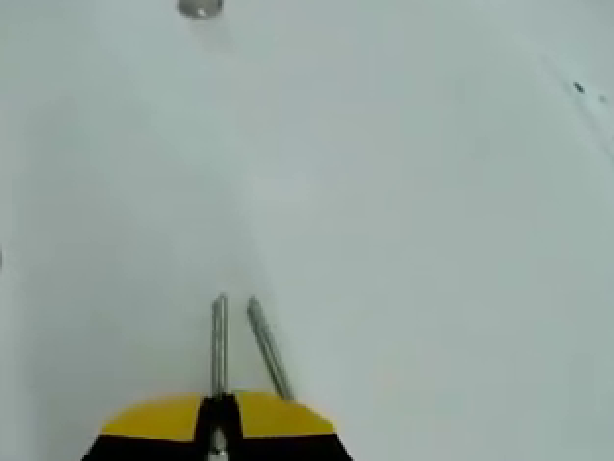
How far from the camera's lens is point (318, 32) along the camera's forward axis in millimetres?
206

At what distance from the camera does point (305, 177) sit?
0.537 feet

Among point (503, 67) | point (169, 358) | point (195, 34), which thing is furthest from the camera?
point (503, 67)

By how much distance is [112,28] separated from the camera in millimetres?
179

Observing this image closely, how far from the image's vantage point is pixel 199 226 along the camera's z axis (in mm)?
145

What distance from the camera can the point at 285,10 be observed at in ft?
0.689

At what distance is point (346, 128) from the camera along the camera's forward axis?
0.180m

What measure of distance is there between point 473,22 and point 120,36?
0.767 feet

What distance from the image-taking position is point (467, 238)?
17.0cm

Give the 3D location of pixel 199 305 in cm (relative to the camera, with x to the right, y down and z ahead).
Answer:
(-3.5, 2.5, 13.3)

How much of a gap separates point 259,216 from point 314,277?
3.0cm

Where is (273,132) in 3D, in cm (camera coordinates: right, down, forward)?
(-1.3, -4.1, 17.0)

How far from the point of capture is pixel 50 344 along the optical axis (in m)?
0.114

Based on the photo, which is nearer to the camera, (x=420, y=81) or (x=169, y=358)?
(x=169, y=358)

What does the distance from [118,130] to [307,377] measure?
12.0cm

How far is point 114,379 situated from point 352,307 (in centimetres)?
8.4

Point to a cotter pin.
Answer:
(220, 340)

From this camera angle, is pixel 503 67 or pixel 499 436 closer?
pixel 499 436
